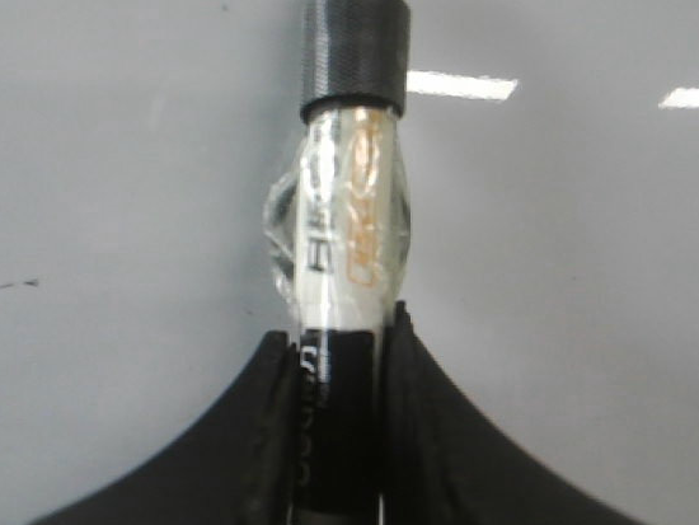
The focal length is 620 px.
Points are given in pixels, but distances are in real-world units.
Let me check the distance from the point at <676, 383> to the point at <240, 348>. approx. 4.5 inches
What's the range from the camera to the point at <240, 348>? approx. 5.9 inches
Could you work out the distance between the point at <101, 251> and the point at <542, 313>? approx. 4.2 inches
